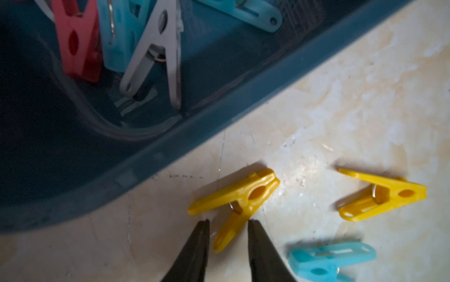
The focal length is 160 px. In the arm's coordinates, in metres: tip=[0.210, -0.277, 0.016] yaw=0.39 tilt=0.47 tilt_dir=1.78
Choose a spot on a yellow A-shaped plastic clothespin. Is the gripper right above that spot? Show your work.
Yellow A-shaped plastic clothespin: at (241, 195)
Spot straight below the gripper: (227, 228)
Offset right in the image ≈ 0.008 m
Offset up in the image ≈ 0.019 m
Image right, in the arm's axes = (cos(yaw), sin(yaw)) = (cos(0.39), sin(0.39)) = (0.925, 0.380)
Image up, in the arm's axes = (-sin(yaw), cos(yaw)) = (-0.380, 0.925)
Move = offset right × image right + offset up × image up = 0.008 × (0.925, 0.380) + 0.019 × (-0.380, 0.925) = (0.000, 0.021) m
New position = tip + move = (0.210, -0.277) + (0.000, 0.021) = (0.210, -0.256) m
Distance to move = √(0.000² + 0.021²) = 0.021 m
Lined up (within 0.02 m)? 0.021 ≥ 0.02, so no
